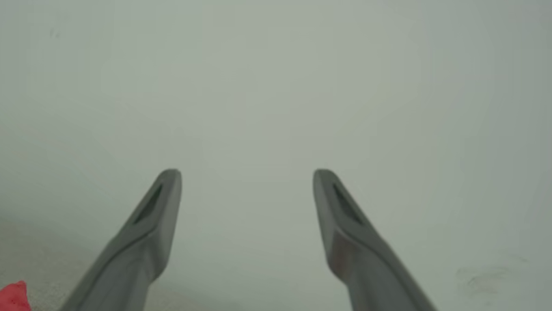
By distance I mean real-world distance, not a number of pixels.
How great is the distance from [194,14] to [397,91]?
0.974 ft

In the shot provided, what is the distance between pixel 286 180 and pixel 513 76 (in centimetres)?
32.0

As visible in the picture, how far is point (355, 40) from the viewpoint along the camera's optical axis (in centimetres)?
45.0

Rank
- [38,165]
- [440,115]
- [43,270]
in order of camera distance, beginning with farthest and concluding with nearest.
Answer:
[38,165]
[440,115]
[43,270]

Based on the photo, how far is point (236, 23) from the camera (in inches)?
18.04

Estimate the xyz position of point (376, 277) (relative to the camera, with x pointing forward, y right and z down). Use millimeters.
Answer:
(73, 21, 26)

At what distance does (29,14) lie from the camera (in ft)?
1.58

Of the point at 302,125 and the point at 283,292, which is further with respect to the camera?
the point at 283,292

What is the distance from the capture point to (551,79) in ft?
1.44

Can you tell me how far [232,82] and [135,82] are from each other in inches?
5.93

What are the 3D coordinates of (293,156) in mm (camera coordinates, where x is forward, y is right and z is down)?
(494, 25, 1)

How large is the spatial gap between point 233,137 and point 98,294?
0.43 meters

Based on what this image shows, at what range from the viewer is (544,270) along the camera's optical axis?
493 millimetres

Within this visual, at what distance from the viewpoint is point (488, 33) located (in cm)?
43.4

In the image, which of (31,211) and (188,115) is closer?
(188,115)

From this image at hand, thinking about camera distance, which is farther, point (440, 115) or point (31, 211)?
point (31, 211)

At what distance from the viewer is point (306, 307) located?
0.55 metres

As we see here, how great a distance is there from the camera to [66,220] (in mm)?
558

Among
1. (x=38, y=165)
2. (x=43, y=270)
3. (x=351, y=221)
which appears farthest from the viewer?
(x=38, y=165)

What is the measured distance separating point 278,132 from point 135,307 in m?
0.42

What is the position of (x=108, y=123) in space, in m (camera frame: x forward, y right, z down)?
(0.509, -0.267, -0.052)

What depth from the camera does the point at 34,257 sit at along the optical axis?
1.217 feet

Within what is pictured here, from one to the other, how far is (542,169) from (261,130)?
0.38 m
